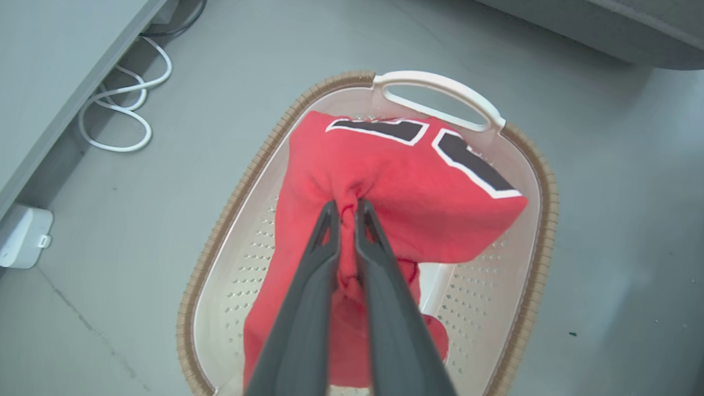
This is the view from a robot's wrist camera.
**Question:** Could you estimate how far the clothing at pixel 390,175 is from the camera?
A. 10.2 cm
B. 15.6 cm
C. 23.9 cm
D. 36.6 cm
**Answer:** A

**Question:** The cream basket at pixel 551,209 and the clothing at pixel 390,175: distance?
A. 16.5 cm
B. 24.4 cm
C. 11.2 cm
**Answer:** A

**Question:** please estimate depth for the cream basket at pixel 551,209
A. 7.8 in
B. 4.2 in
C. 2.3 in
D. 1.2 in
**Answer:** A

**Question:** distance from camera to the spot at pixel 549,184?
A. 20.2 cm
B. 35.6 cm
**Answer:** A

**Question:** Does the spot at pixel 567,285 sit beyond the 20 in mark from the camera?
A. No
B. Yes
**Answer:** A

